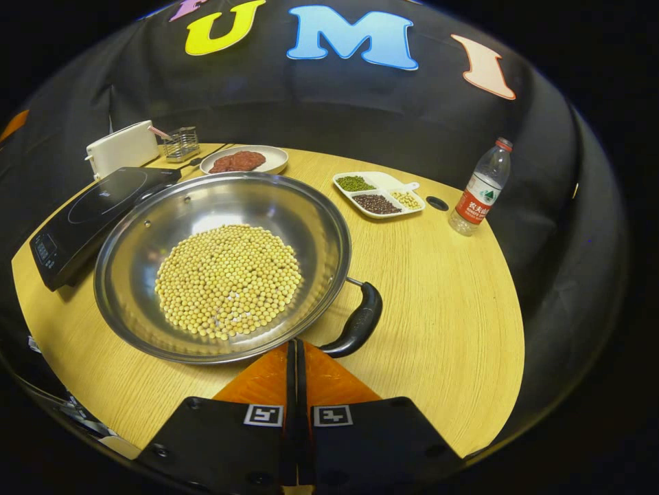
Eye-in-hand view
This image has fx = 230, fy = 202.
Camera-to-wide steel pot @ 144,289 range?
A. 86 mm
B. 181 mm
B.
Length of the straight line joining the wide steel pot @ 144,289 and the spot at 414,201?
A. 878 mm
B. 1612 mm
C. 479 mm
D. 261 mm
C.
How far back from the lens is the wooden table @ 446,309?
A. 167 mm
B. 248 mm
B.
